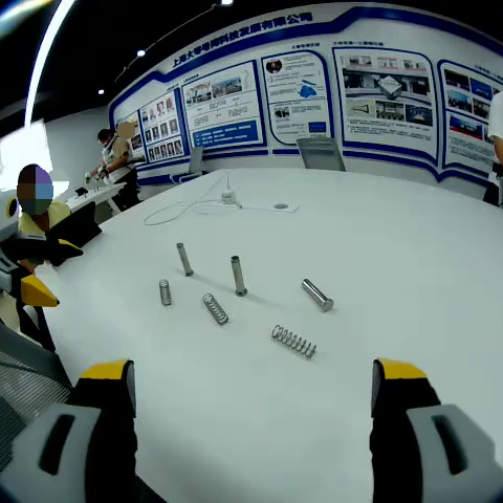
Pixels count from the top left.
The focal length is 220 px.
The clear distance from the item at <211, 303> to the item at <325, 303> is 11 centimetres.
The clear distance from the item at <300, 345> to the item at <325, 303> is 5 centimetres.
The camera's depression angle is 30°.
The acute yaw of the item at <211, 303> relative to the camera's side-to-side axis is 56°.
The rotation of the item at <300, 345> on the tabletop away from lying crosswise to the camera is 43°.
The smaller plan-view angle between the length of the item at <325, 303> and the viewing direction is 21°.
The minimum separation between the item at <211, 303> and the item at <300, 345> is 6 centimetres.
